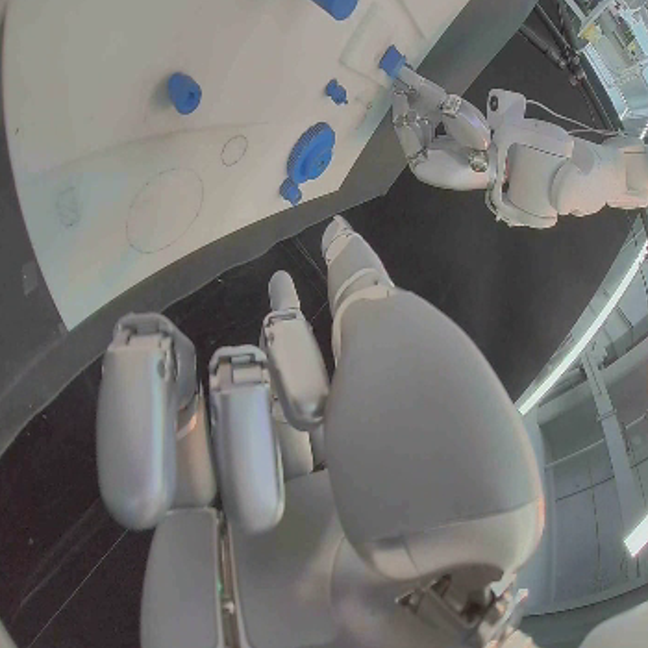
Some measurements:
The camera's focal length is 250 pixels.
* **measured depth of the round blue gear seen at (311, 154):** 23.1 cm
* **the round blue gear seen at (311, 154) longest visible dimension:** 5.8 cm
